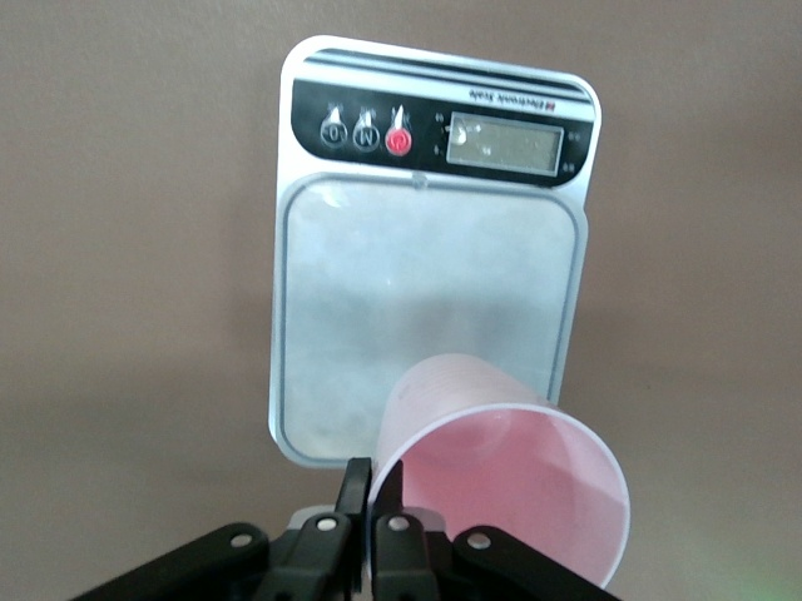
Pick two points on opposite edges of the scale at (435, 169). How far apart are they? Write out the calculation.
True size ≈ 14.4 cm
Opposite edges: (276, 249), (581, 263)
Size in the image = √((581 - 276)² + (263 - 249)²) = 305 px
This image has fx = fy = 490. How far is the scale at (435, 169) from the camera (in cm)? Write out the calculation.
Distance = focal length × true size / size in the image = 490 × 14.4 / 305 = 23.1 cm
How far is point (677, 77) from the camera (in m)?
0.24
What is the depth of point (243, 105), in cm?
22.9
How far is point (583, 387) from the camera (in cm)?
29.0
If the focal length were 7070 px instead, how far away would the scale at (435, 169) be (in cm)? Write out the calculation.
Distance = focal length × true size / size in the image = 7070 × 14.4 / 305 = 333.8 cm
